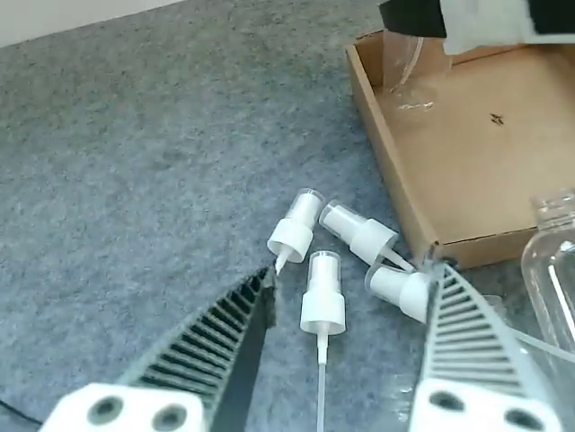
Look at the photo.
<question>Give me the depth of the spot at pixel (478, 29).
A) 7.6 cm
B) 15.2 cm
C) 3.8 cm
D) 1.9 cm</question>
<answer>B</answer>
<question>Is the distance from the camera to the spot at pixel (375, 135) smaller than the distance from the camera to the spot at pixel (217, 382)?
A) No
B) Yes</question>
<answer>A</answer>
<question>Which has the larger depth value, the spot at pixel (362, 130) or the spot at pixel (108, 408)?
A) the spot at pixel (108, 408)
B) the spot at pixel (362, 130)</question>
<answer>B</answer>
